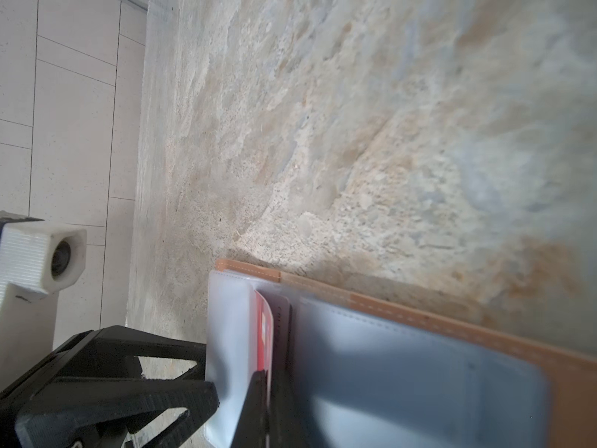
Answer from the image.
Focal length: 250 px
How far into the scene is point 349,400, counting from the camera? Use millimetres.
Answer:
85
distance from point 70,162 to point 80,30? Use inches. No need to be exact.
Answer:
10
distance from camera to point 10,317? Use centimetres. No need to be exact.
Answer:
10
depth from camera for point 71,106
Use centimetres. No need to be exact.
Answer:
46
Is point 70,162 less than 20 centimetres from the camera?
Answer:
no
